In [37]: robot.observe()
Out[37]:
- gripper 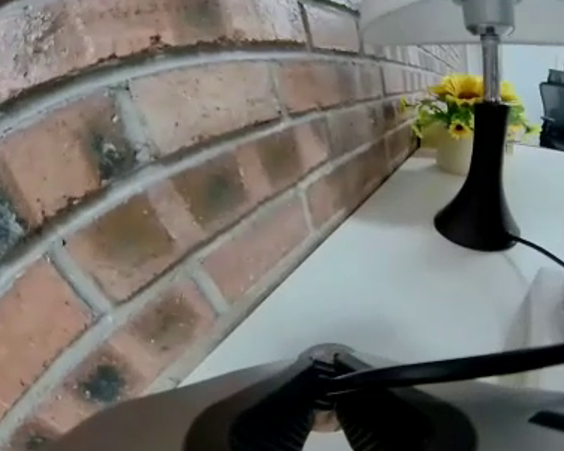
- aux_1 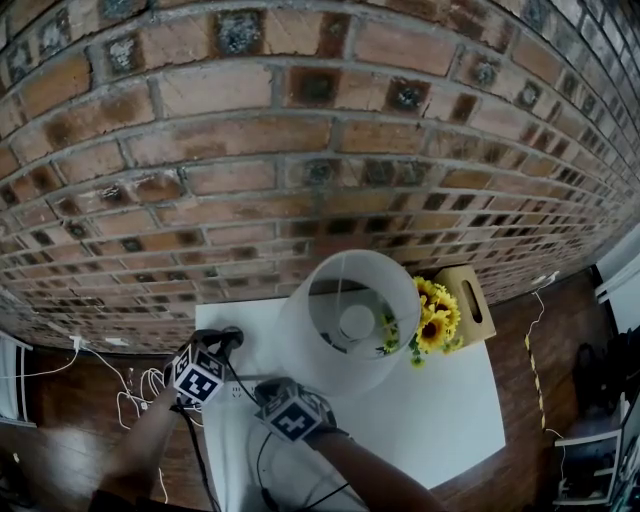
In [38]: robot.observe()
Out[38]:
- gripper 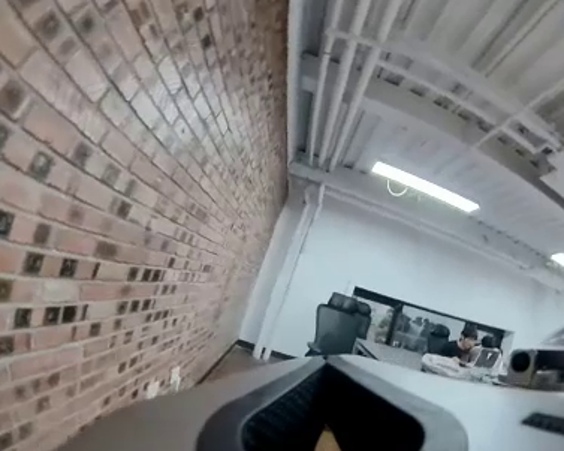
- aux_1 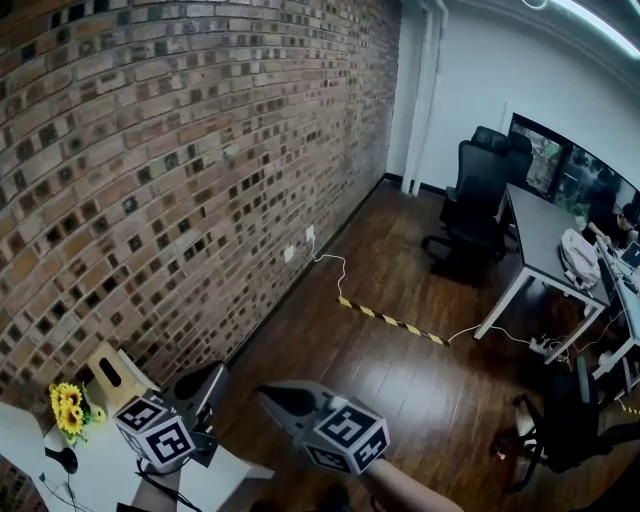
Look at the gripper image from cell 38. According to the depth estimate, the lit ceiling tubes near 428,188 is 2.125 m from the camera.
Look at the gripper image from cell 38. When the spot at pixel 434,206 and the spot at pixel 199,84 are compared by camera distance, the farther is the spot at pixel 434,206.
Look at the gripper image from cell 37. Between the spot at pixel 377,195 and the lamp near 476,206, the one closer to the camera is the lamp near 476,206.
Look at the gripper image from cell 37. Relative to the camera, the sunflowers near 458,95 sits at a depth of 0.257 m.
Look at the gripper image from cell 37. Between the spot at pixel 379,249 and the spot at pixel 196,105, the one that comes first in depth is the spot at pixel 196,105.
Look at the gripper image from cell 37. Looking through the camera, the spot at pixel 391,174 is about 0.381 m away.
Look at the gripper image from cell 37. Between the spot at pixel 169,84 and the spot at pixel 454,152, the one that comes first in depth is the spot at pixel 169,84.
